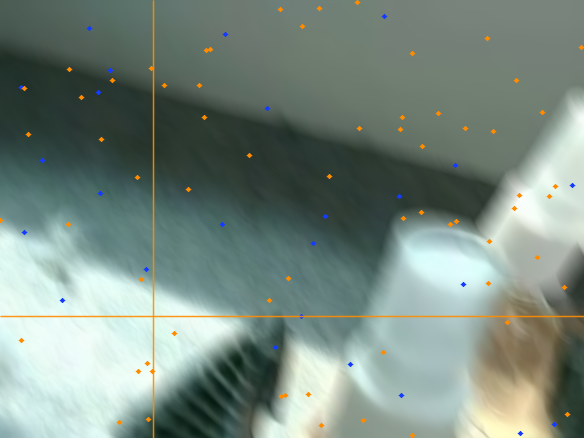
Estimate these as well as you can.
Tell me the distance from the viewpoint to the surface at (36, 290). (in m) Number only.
0.283
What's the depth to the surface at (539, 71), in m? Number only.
0.302
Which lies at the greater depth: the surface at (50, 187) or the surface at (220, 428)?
surface at (50, 187)
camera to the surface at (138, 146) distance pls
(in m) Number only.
0.380
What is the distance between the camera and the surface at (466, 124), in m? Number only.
0.340
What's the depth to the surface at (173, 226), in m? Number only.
0.319
